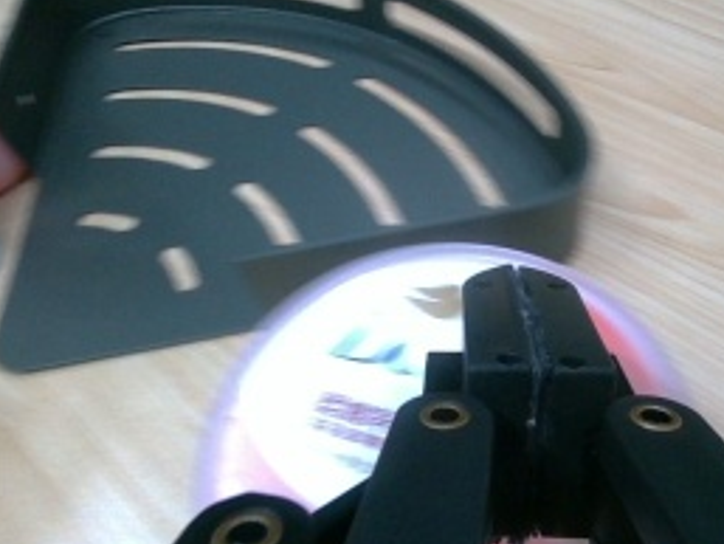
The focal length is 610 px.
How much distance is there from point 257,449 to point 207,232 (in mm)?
167

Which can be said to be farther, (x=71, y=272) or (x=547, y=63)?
(x=547, y=63)

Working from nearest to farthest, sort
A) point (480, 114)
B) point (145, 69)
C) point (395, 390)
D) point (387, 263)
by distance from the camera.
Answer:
point (395, 390) < point (387, 263) < point (480, 114) < point (145, 69)

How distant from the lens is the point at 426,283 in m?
0.124

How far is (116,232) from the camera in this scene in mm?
265

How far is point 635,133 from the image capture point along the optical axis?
0.815 feet

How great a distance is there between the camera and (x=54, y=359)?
231 mm

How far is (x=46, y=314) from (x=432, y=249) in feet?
0.566

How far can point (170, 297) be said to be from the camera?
0.238m

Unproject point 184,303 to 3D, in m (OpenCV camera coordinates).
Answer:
(-0.064, 0.012, 0.236)

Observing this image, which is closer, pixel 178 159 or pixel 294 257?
pixel 294 257

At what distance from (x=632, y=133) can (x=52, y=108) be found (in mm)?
268

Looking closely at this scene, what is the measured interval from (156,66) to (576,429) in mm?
314

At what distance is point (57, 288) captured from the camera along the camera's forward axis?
25.1 centimetres

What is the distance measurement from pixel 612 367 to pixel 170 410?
169 millimetres

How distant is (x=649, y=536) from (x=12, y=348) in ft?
0.777

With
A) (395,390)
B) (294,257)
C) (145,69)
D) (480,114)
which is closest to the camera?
(395,390)

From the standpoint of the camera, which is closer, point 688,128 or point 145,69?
point 688,128

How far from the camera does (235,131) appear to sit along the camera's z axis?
0.958ft

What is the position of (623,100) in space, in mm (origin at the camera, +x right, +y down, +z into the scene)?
(117, -77, 261)

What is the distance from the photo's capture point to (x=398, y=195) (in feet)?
0.816

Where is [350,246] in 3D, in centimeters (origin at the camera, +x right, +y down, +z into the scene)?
(-0.3, -0.8, 19.3)

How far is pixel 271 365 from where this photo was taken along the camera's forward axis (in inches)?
4.50
